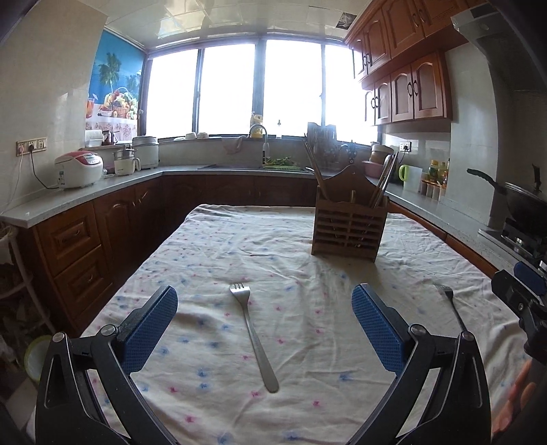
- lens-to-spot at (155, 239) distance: 55.2 in
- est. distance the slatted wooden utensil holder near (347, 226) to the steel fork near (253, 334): 10.6 in
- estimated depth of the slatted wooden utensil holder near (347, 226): 15.2 in
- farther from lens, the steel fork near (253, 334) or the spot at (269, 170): the spot at (269, 170)
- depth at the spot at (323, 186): 15.3 in
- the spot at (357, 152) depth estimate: 63.8 in
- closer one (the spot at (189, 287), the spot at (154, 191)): the spot at (189, 287)
